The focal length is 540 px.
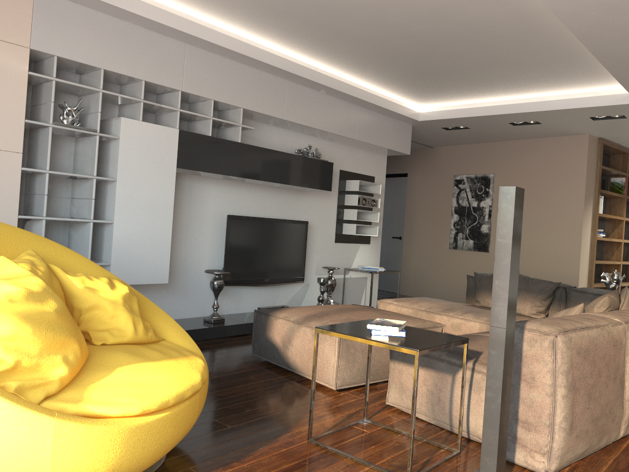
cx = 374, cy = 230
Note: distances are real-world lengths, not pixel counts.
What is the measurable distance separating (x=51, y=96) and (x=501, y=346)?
343 centimetres

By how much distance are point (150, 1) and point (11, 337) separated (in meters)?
3.21

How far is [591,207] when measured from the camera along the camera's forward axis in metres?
7.13

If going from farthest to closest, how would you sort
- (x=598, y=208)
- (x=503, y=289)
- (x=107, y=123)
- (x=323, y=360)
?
(x=598, y=208) > (x=107, y=123) > (x=323, y=360) > (x=503, y=289)

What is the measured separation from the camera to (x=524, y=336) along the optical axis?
251 centimetres

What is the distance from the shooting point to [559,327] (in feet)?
8.17

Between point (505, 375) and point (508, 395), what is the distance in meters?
0.10

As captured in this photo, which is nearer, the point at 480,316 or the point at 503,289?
the point at 503,289

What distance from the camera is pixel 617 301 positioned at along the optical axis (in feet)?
11.4

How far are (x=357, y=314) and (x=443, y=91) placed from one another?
324 cm

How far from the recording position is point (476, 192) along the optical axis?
820cm

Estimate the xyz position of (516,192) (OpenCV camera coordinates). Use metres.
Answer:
(0.58, -0.15, 2.20)

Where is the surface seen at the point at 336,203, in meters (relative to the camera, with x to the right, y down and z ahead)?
(-0.46, -0.34, 6.66)

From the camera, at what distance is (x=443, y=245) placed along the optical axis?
8.66 m

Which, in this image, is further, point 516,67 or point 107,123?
point 516,67

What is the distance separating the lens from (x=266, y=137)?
225 inches

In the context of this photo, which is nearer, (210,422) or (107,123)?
(210,422)

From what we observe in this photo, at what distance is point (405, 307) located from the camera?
499 centimetres

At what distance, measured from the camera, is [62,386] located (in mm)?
1858

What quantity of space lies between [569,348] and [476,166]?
6.05 metres

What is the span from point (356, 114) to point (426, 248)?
10.8 ft

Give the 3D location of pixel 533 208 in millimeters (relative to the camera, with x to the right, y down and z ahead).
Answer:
(2220, -306, 7517)

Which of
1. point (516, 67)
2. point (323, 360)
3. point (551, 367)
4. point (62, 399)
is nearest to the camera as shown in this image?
point (62, 399)
